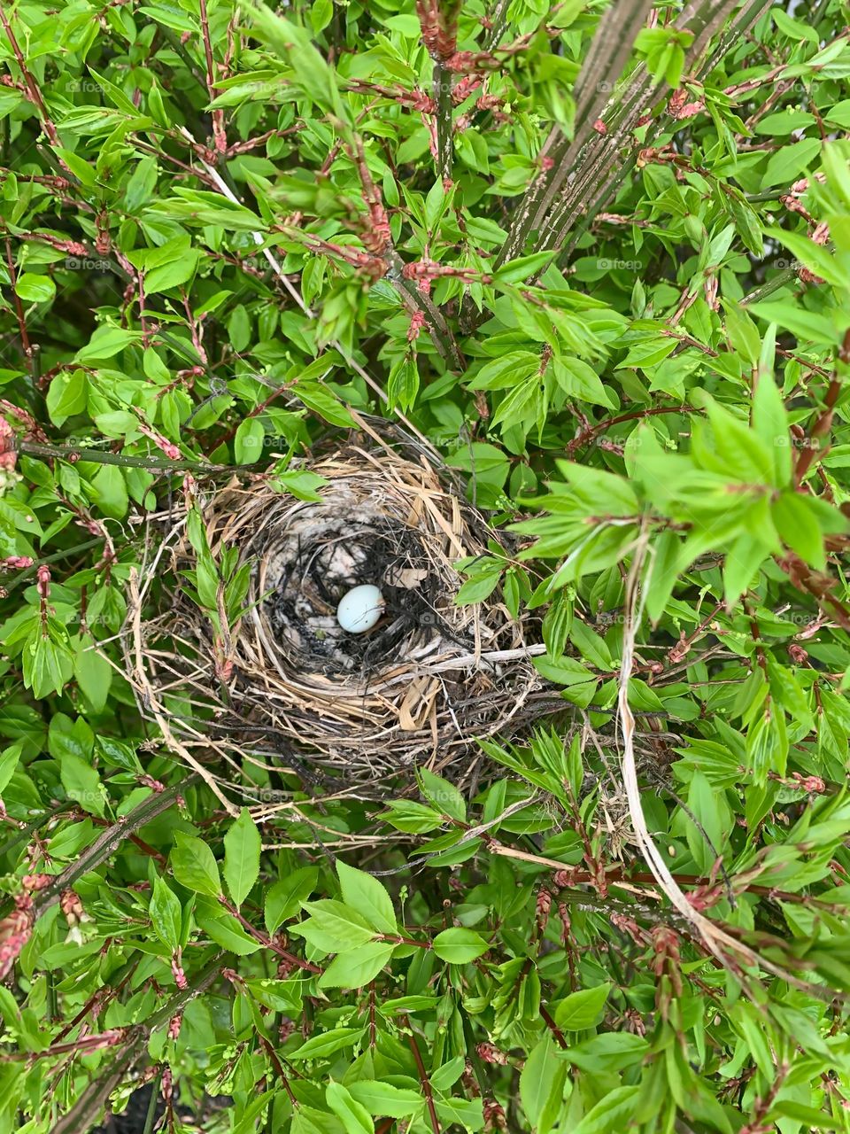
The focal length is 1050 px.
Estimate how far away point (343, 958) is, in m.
0.337
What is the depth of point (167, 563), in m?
0.483
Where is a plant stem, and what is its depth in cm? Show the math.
Pixel: (121, 460)
Edges: (17, 448), (264, 466)
Span in the image = sqrt((264 - 17)^2 + (466 - 448)^2) = 248 px
Physical span ≈ 9.6 cm
Distance from the camera = focal length * physical span / span in the image = 1050 * 9.6 / 248 = 40.6 cm
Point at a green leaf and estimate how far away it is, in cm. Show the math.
Pixel: (242, 857)
Edges: (238, 905), (245, 808)
Span in the image = sqrt((245 - 238)^2 + (905 - 808)^2) = 97 px
Physical span ≈ 3.4 cm
Distance from the camera = focal length * physical span / span in the image = 1050 * 3.4 / 97 = 36.8 cm
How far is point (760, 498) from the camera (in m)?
0.241
